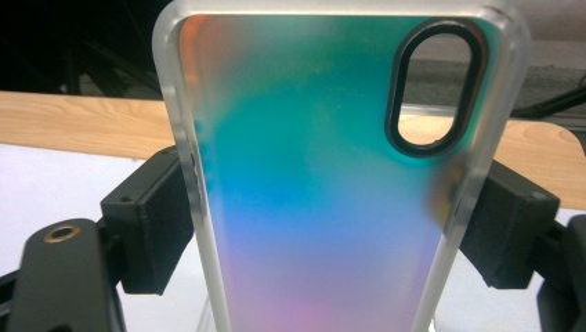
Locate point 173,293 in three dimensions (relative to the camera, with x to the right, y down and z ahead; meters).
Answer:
(-0.087, 0.094, 0.218)

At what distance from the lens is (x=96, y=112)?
39.0 cm

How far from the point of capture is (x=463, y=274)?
7.88 inches

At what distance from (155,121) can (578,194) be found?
1.369ft

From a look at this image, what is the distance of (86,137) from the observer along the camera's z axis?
364mm

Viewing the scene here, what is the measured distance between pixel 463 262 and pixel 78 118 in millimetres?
456

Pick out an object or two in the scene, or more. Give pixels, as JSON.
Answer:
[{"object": "translucent phone case", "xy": [325, 208]}]

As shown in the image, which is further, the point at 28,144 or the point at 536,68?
the point at 536,68

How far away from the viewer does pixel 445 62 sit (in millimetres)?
1242

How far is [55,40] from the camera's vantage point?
1309 mm

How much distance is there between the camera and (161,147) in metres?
0.335

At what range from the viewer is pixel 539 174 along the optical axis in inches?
9.84

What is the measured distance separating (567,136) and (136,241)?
347 millimetres

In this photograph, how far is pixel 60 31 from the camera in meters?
1.261

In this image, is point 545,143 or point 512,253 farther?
point 545,143

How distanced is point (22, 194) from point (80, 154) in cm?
6.3

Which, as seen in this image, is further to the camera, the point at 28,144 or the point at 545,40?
the point at 545,40

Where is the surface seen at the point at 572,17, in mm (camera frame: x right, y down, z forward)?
(1121, -593, 1200)
